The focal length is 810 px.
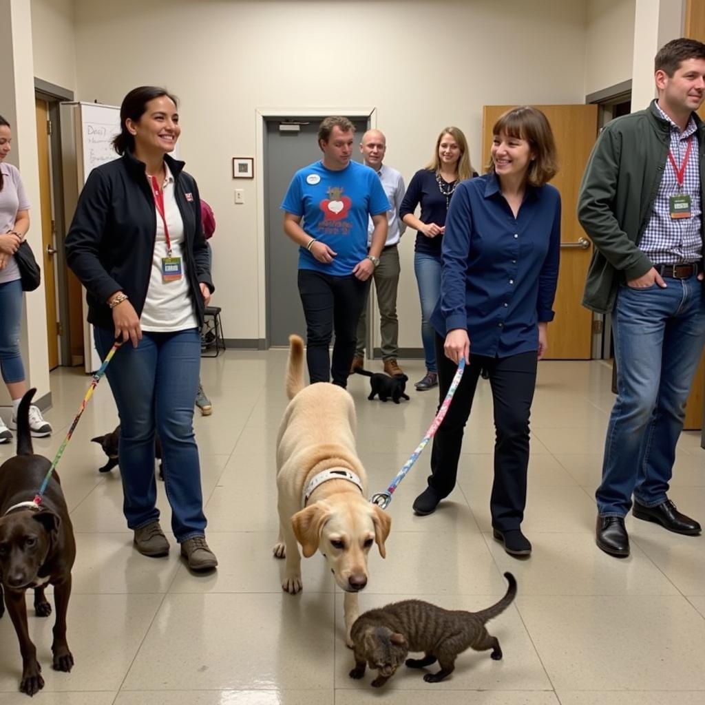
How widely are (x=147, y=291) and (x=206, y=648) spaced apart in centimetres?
113

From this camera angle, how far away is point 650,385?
2.85 m

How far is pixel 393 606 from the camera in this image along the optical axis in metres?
2.16

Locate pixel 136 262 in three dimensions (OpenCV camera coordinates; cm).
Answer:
(-70, -29, 264)

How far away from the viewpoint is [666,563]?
284cm

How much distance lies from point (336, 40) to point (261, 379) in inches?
117

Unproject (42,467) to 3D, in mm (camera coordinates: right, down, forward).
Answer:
(-895, 331, 2352)

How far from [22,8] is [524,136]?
3405 millimetres

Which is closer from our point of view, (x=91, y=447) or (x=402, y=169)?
(x=91, y=447)

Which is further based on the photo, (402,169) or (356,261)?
(402,169)

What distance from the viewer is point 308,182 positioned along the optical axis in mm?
4367

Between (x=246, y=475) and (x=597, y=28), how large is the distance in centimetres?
492

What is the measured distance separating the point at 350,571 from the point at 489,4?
5.97m

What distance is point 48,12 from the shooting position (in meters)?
6.25

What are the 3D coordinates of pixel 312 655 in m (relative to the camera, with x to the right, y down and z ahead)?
(-0.11, 0.84, 2.25)

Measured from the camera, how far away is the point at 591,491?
3596 mm

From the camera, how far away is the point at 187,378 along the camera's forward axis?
2736mm

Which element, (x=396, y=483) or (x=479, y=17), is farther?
(x=479, y=17)

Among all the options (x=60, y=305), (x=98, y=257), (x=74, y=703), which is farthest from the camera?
(x=60, y=305)

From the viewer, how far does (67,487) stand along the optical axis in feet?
11.9

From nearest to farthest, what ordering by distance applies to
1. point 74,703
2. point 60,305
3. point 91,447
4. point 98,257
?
1. point 74,703
2. point 98,257
3. point 91,447
4. point 60,305

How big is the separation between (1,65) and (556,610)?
13.4ft

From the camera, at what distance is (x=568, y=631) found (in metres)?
2.38
